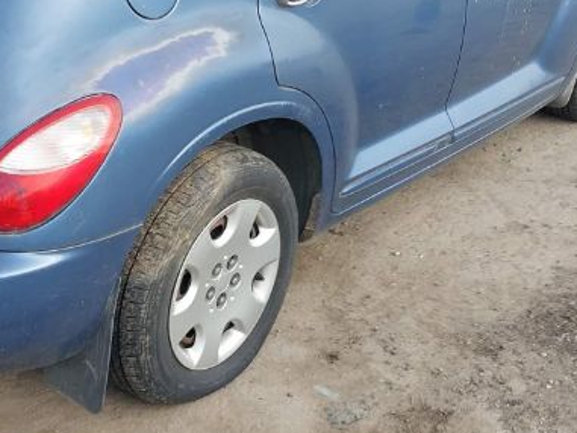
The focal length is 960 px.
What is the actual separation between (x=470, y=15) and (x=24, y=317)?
2052mm

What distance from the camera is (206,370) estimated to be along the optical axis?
275 centimetres

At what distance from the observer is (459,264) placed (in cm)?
377

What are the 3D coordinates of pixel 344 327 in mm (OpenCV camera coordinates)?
(182, 369, 3283)

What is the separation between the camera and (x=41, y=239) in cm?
206

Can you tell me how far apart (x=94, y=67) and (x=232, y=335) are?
1049 mm

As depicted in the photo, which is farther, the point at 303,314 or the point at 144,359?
the point at 303,314

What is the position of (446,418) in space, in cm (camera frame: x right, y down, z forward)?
(45, 58, 288)

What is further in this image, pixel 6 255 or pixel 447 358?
pixel 447 358

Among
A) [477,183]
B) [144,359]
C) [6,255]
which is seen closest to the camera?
[6,255]

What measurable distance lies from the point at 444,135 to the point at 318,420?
49.6 inches

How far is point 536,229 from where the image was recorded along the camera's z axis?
4101 millimetres

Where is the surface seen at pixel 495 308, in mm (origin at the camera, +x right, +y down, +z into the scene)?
(720, 315, 3487)

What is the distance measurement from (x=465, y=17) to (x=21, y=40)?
1.90 m

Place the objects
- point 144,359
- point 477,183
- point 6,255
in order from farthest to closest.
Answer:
point 477,183
point 144,359
point 6,255

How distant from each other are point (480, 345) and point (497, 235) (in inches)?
34.4

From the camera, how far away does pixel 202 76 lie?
2.29m

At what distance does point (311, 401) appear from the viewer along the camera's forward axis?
2885 millimetres

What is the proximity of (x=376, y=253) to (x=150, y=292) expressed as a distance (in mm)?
1567

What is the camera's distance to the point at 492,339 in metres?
3.29

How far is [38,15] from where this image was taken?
1987mm

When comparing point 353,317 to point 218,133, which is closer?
point 218,133

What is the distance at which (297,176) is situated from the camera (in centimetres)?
298
